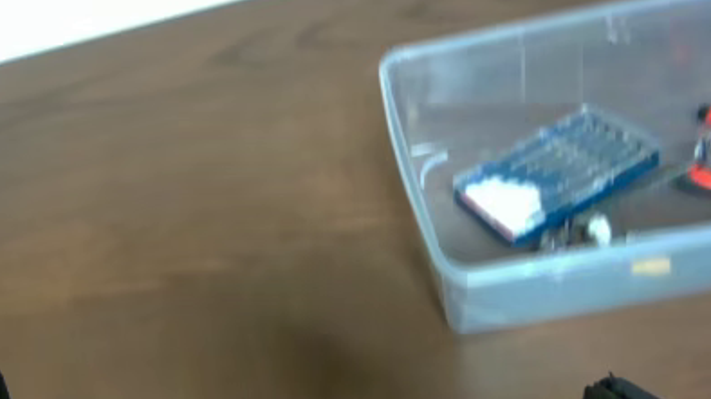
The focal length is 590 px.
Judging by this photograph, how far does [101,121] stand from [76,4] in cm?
15.5

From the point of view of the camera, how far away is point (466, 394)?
37.1 cm

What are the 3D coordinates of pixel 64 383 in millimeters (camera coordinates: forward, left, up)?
(396, 206, -130)

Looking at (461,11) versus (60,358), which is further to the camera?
(461,11)

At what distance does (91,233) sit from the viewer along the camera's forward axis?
474 millimetres

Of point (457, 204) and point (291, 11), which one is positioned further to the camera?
point (291, 11)

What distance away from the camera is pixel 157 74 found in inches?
23.23

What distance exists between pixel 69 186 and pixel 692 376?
19.42 inches

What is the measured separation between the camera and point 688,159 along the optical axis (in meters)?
0.456

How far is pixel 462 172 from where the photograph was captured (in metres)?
0.464

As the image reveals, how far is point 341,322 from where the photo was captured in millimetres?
407

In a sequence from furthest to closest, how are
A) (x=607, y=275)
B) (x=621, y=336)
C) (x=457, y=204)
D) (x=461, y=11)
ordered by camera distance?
(x=461, y=11) → (x=457, y=204) → (x=621, y=336) → (x=607, y=275)

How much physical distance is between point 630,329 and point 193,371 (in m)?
0.286

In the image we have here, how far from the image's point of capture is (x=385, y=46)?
57.6cm

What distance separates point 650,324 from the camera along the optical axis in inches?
15.25

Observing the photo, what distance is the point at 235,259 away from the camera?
0.445 metres

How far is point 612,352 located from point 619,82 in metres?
0.226

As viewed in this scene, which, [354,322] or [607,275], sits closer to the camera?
[607,275]

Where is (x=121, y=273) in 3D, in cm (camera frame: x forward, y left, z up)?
(44.7, 18.5, -5.8)

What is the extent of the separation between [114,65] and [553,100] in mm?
438

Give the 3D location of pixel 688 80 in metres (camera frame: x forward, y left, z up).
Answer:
(0.506, -0.271, 0.098)

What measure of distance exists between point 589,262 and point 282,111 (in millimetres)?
303

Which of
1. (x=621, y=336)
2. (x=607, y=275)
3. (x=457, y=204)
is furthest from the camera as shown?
(x=457, y=204)
